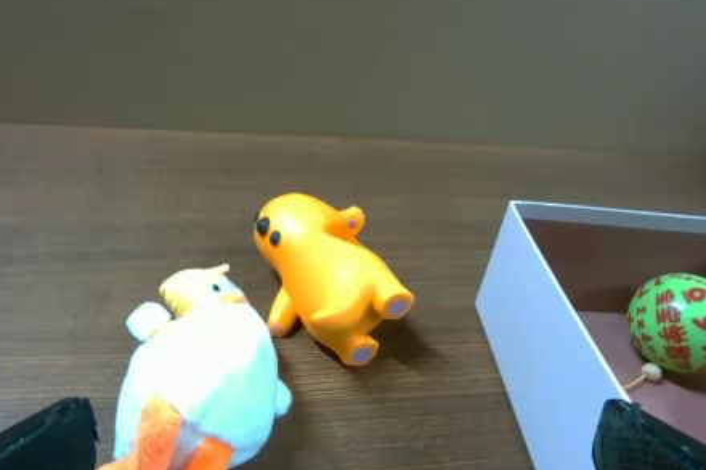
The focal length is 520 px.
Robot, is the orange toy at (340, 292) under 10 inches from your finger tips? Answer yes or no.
Yes.
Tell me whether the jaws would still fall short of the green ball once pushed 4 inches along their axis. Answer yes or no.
Yes.
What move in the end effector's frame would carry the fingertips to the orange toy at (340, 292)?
Left by 0.1 inches, down by 3.5 inches, forward by 7.5 inches.
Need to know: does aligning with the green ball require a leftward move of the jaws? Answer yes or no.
No.
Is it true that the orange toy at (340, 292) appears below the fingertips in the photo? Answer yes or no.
No.
